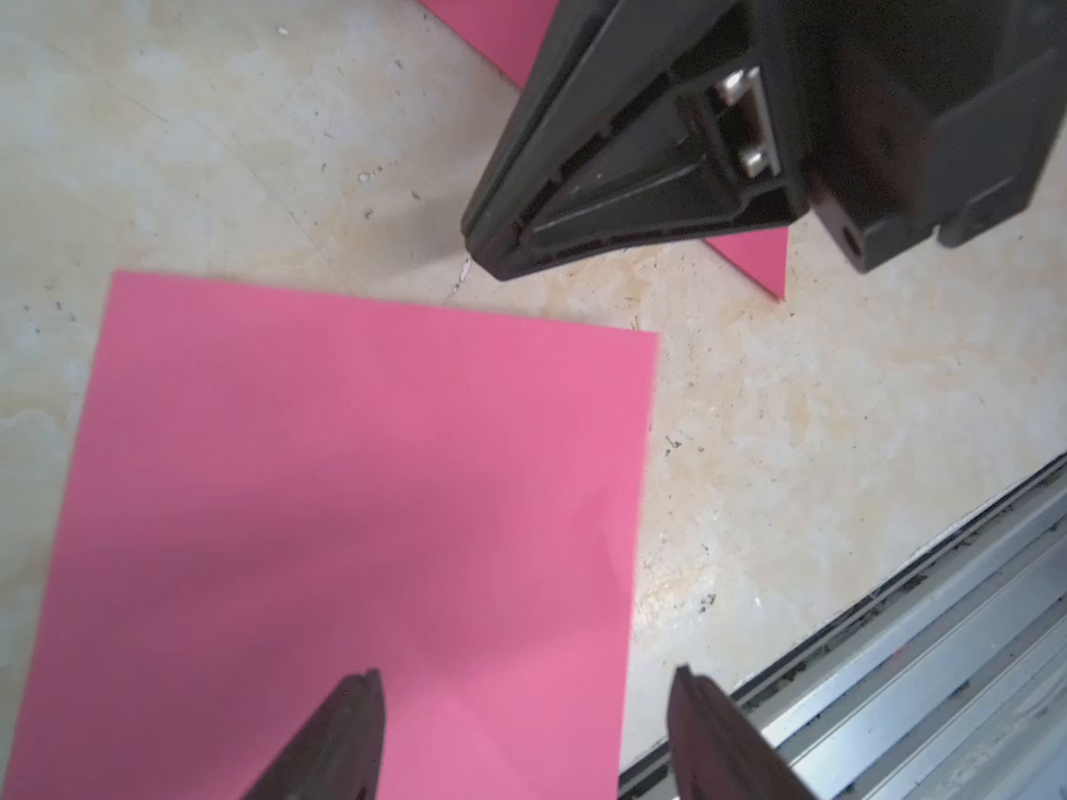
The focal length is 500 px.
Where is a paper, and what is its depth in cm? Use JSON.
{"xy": [352, 492], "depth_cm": 17.4}
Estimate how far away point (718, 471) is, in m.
0.21
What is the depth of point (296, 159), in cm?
18.8
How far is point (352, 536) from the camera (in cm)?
17.3
